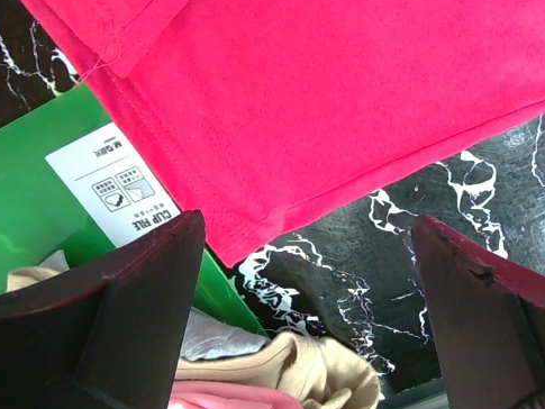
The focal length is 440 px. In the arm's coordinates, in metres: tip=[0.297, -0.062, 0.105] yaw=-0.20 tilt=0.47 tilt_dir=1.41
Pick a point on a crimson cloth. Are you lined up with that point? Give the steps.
Crimson cloth: at (291, 50)
Going straight down, the gripper lands at: (314, 134)
Error right in the picture ~ -0.011 m
Error up in the picture ~ 0.045 m
Picture right, in the arm's axes = (cos(yaw), sin(yaw)) = (cos(-0.20), sin(-0.20)) = (0.980, -0.199)
Picture up, in the arm's axes = (-sin(yaw), cos(yaw)) = (0.199, 0.980)
Move = error right * picture right + error up * picture up = -0.011 * (0.980, -0.199) + 0.045 * (0.199, 0.980) = (-0.002, 0.046) m
Target = tip + move = (0.297, -0.062) + (-0.002, 0.046) = (0.295, -0.016) m
Length of the move = sqrt((-0.002)**2 + 0.046**2) = 0.046 m
Lined up (within 0.02 m)? 0.046 >= 0.02, so no
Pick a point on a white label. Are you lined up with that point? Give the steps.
White label: at (101, 167)
Going straight down, the gripper lands at: (314, 134)
Error right in the picture ~ -0.114 m
Error up in the picture ~ -0.018 m
Picture right, in the arm's axes = (cos(yaw), sin(yaw)) = (cos(-0.20), sin(-0.20)) = (0.980, -0.199)
Picture up, in the arm's axes = (-sin(yaw), cos(yaw)) = (0.199, 0.980)
Move = error right * picture right + error up * picture up = -0.114 * (0.980, -0.199) + (-0.018) * (0.199, 0.980) = (-0.115, 0.005) m
Target = tip + move = (0.297, -0.062) + (-0.115, 0.005) = (0.182, -0.057) m
Length of the move = sqrt((-0.115)**2 + 0.005**2) = 0.115 m
Lined up (within 0.02 m)? 0.115 >= 0.02, so no
